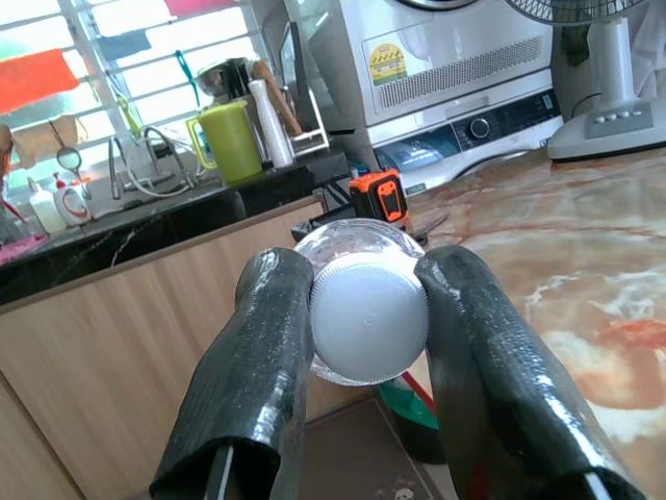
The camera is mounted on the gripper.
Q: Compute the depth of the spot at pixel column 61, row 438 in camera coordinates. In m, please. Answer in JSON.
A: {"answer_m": 1.12}
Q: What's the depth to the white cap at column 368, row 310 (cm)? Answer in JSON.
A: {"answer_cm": 9}
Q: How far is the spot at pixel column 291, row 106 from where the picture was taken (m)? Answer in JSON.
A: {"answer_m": 1.09}
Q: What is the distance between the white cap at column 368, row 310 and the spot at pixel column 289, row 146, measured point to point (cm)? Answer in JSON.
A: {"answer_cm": 103}
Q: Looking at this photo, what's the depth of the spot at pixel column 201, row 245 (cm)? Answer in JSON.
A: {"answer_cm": 108}
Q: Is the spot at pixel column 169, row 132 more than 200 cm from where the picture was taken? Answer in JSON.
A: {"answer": false}
